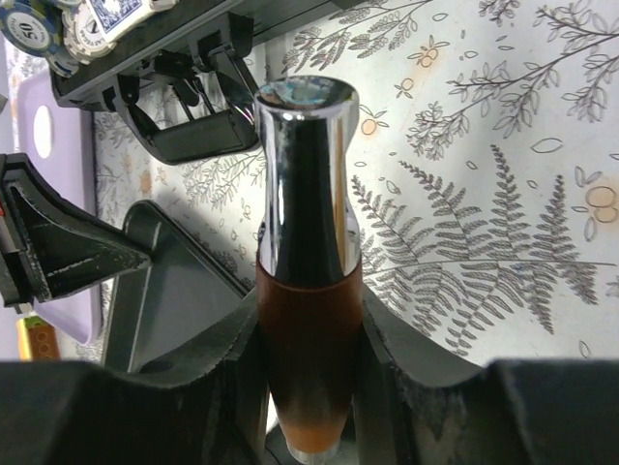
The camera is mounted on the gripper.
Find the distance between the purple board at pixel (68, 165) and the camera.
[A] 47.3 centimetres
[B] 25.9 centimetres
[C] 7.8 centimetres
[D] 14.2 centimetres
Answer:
[A] 47.3 centimetres
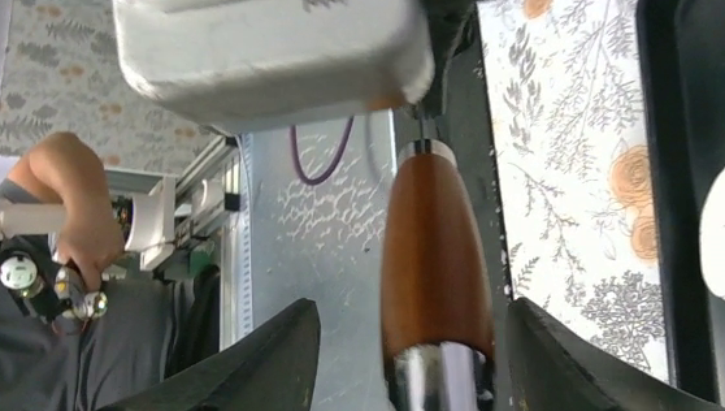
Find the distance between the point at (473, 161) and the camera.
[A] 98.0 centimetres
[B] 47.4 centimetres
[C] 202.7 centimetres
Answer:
[B] 47.4 centimetres
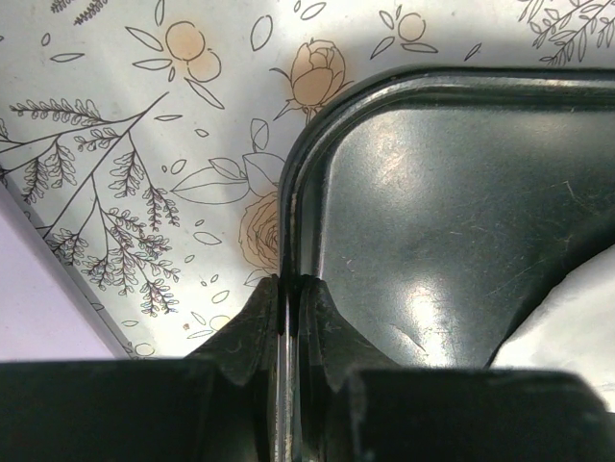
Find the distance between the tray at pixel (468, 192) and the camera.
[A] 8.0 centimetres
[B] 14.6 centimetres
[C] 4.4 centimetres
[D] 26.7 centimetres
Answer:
[B] 14.6 centimetres
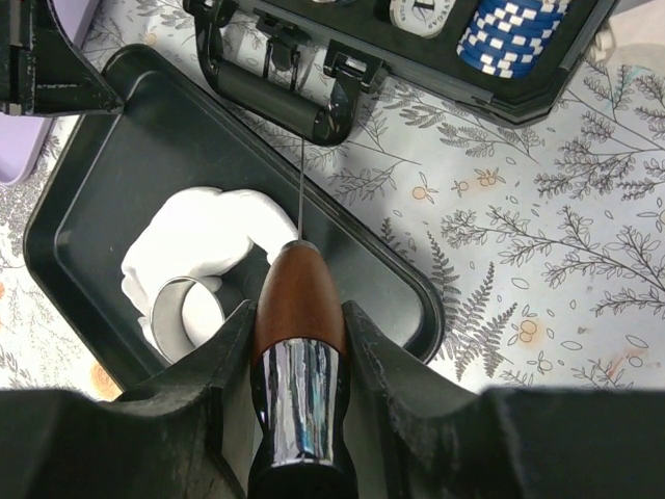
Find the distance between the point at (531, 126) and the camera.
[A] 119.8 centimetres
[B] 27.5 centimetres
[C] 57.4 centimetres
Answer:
[B] 27.5 centimetres
